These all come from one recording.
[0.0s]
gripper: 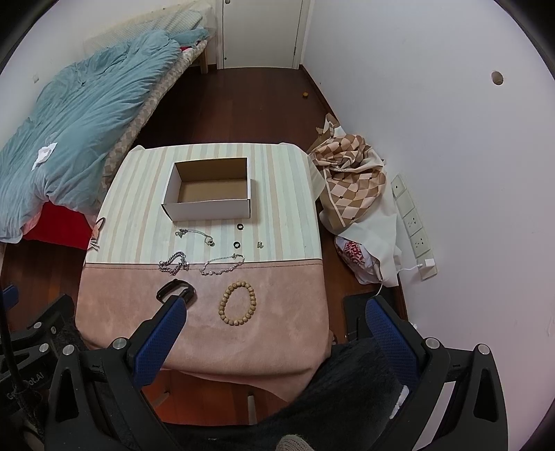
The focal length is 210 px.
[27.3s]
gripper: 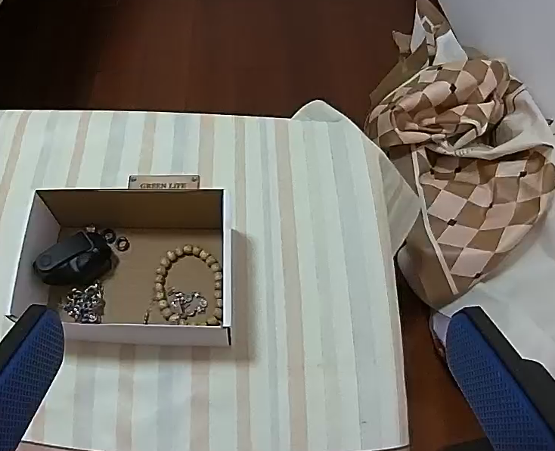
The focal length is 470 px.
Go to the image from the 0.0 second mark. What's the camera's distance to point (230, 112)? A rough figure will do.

140 cm

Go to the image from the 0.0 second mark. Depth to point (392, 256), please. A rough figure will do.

74 cm

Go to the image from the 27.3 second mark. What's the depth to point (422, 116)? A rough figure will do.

80 cm

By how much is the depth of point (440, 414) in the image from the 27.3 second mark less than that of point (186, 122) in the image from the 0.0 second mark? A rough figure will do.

52 cm

